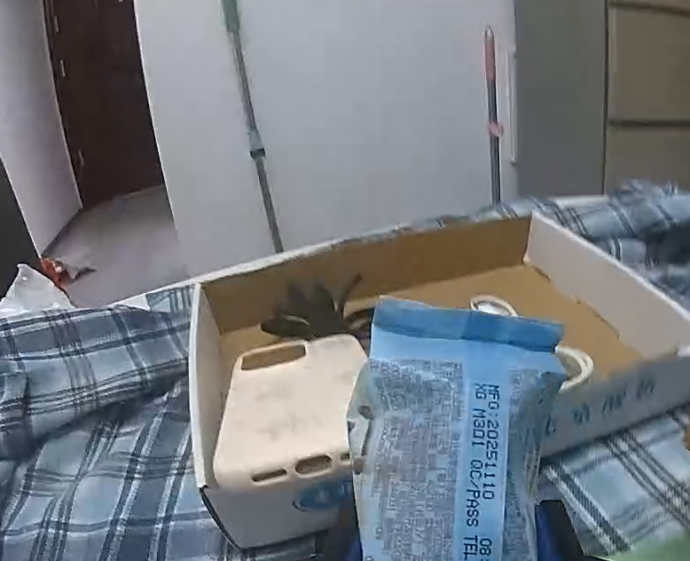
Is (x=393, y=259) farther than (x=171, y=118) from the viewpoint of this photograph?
No

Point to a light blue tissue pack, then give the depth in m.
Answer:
[453, 485], 0.096 m

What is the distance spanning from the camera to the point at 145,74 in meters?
1.244

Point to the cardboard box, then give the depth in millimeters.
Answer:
(276,512), 192 millimeters

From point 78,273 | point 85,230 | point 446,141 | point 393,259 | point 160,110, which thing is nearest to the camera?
point 393,259

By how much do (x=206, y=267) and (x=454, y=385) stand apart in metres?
1.442

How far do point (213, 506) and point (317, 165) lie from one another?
4.206 feet

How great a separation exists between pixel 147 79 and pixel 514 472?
1.387m

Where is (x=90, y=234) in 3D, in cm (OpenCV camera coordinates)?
(-170.5, -35.7, 335.3)

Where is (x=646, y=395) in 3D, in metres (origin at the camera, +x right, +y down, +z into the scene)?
(0.137, 0.050, 0.218)

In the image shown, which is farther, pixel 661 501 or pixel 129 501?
pixel 129 501

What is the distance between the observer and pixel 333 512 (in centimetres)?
20.1

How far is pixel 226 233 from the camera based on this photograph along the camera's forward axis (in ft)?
4.749

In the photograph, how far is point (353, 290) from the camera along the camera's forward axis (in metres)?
0.367

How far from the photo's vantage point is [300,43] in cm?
127.9

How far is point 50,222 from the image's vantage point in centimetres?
326.9

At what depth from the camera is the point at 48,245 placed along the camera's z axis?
10.462 ft

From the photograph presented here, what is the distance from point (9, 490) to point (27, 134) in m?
3.545

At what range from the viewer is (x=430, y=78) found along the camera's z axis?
135.8cm
